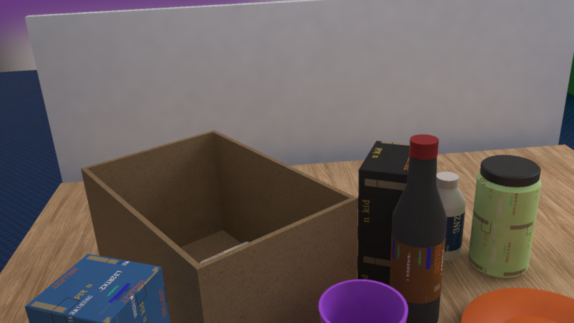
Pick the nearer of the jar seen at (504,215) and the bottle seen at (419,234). The bottle
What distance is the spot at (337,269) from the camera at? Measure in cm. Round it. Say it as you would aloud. Sixty-one centimetres
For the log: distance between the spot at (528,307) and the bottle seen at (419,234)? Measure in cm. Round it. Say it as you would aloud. Nineteen centimetres
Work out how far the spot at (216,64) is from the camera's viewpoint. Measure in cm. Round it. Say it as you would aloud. One hundred five centimetres
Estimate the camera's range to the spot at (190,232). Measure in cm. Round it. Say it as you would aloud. Eighty-three centimetres
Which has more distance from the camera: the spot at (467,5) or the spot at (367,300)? The spot at (467,5)
